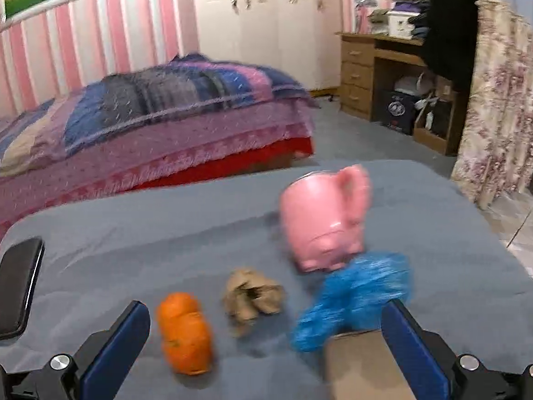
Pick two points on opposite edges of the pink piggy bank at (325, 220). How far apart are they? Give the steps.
True span: about 7.6 cm
Opposite edges: (283, 228), (366, 213)
Apparent span = sqrt((366 - 283)^2 + (228 - 213)^2) = 84 px
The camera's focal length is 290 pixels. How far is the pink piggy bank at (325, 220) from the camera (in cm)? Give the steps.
Distance = focal length * true span / apparent span = 290 * 7.6 / 84 = 26.2 cm
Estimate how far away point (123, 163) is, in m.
0.958
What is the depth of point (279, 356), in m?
0.205
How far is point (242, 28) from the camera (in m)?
2.075
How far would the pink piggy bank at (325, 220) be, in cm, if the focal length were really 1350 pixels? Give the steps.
Distance = focal length * true span / apparent span = 1350 * 7.6 / 84 = 122.1 cm
